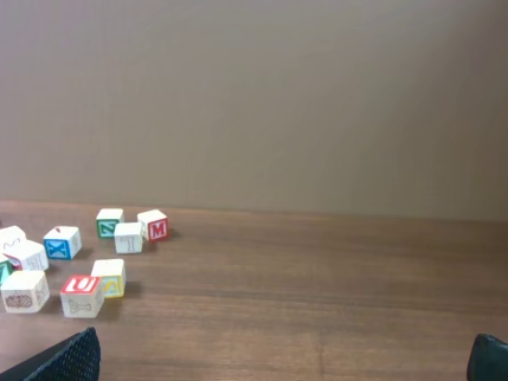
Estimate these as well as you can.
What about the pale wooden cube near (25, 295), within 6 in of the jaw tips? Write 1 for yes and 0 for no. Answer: 0
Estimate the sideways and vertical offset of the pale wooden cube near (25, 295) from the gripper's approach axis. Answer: left: 10.0 in and down: 6.1 in
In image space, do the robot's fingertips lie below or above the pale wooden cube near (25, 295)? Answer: below
